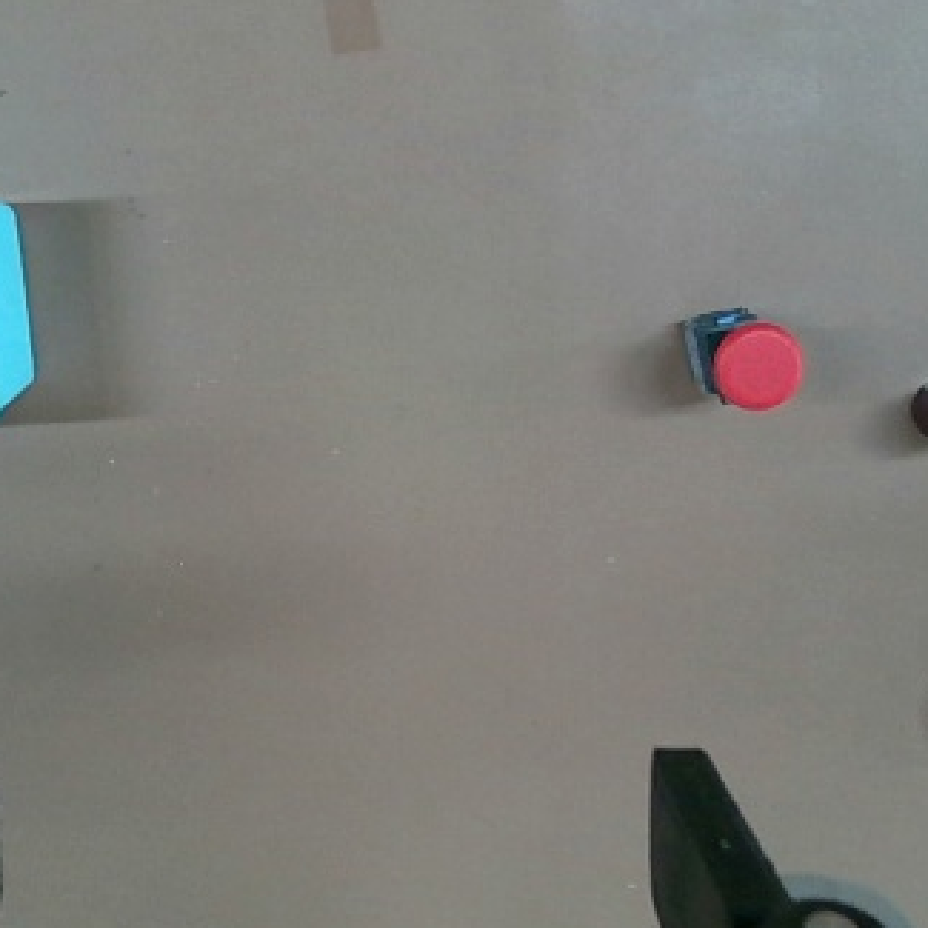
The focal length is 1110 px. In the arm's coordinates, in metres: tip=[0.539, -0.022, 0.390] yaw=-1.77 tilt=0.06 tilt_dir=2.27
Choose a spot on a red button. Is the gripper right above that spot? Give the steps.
Red button: at (763, 355)
Spot straight below the gripper: (412, 375)
Error right in the picture ≈ 0.154 m
Error up in the picture ≈ 0.018 m
Picture right, in the arm's axes = (cos(yaw), sin(yaw)) = (cos(-1.77), sin(-1.77)) = (-0.198, -0.980)
Picture up, in the arm's axes = (-sin(yaw), cos(yaw)) = (0.980, -0.198)
Move = error right × picture right + error up × picture up = 0.154 × (-0.198, -0.980) + 0.018 × (0.980, -0.198) = (-0.013, -0.154) m
Goal = tip + move = (0.539, -0.022) + (-0.013, -0.154) = (0.526, -0.176) m
Distance to move = √((-0.013)² + (-0.154)²) = 0.155 m
Lined up (within 0.02 m)? 0.155 ≥ 0.02, so no
